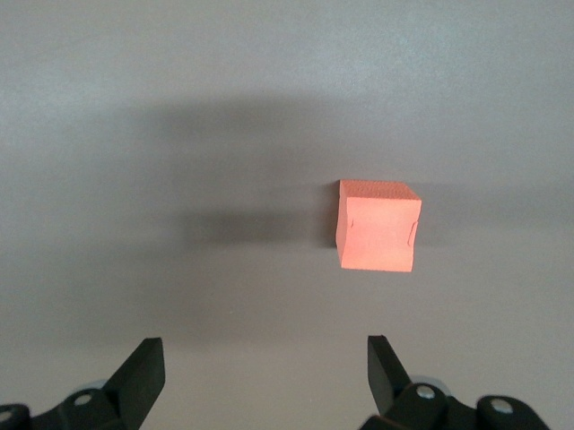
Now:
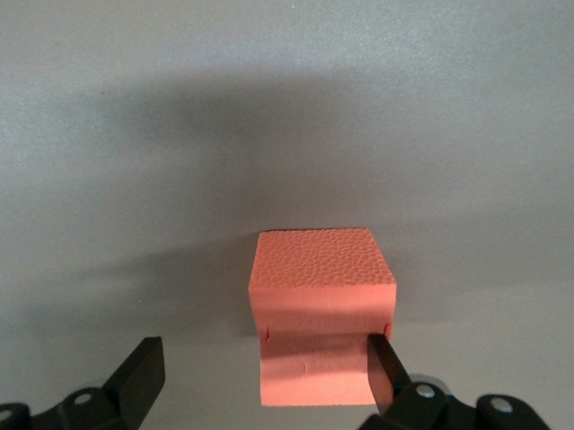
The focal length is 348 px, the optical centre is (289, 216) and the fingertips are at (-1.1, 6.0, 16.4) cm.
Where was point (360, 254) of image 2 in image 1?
[401, 191]
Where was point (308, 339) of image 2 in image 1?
[373, 227]
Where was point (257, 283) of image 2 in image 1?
[349, 196]
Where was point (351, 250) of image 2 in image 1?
[395, 189]
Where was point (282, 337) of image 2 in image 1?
[359, 225]
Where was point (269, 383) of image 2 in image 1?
[350, 254]
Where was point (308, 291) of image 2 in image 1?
[376, 201]
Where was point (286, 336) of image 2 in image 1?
[362, 225]
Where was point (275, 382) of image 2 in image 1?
[354, 253]
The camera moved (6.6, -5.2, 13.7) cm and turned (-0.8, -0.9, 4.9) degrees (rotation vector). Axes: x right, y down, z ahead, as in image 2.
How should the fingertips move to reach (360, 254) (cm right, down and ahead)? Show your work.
Same point in image 1: (401, 191)
Lens distortion: small
Without the rotation = (401, 191) rotated by (0.8, 0.9, -4.9) degrees = (404, 176)
Disparity in y = 176 − 254 = -78 px
Pixels from centre = 176 − 216 = -40 px
Depth = (focal length × move down − pixels from centre × move ahead) ÷ disparity = (348 × (-5.2) − (-40) × 13.7) ÷ (-78) = (-1809.6 − (-548)) ÷ (-78) = -1261.6 ÷ (-78) = 16.2 cm
Right of the camera = (x − centre x) × depth ÷ focal length = (360 − 289) × 16.2 ÷ 348 = 3.3 cm
Down from the camera = (y − centre y) × depth ÷ focal length = (254 − 216) × 16.2 ÷ 348 = 1.8 cm
From the fingertips = (right, down, depth) − fingertips = (3.3, 1.8, 16.2) − (-1.1, 6.0, 16.4) = (4.4, -4.2, -0.2) cm
Between the fingers? no
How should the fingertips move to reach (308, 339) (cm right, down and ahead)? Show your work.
Same point in image 1: (373, 227)
Lens distortion: small
Without the rotation = (373, 227) rotated by (0.8, 0.9, -4.9) degrees = (379, 215)
Disparity in y = 215 − 339 = -124 px
Pixels from centre = 215 − 216 = -1 px
Depth = (focal length × move down − pixels from centre × move ahead) ÷ disparity = (348 × (-5.2) − (-1) × 13.7) ÷ (-124) = (-1809.6 − (-13.7)) ÷ (-124) = -1795.9 ÷ (-124) = 14.5 cm
Right of the camera = (x − centre x) × depth ÷ focal length = (308 − 289) × 14.5 ÷ 348 = 0.8 cm
Down from the camera = (y − centre y) × depth ÷ focal length = (339 − 216) × 14.5 ÷ 348 = 5.1 cm
From the fingertips = (right, down, depth) − fingertips = (0.8, 5.1, 14.5) − (-1.1, 6.0, 16.4) = (1.9, -0.9, -1.9) cm
Between the fingers? maybe
